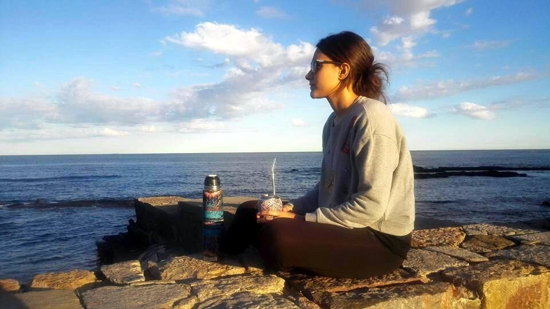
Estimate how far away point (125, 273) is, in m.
2.980
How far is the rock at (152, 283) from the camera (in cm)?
273.0
